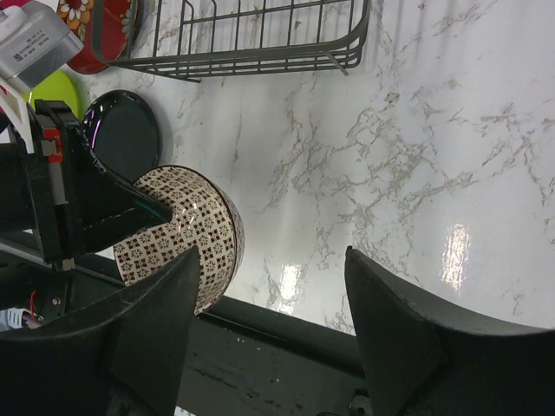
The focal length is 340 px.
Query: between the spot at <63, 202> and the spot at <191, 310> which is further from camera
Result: the spot at <63, 202>
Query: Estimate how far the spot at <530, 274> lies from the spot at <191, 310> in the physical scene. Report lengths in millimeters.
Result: 273 millimetres
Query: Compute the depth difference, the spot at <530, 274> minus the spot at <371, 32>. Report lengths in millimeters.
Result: -49 millimetres
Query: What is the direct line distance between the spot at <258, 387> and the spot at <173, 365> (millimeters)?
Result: 292 millimetres
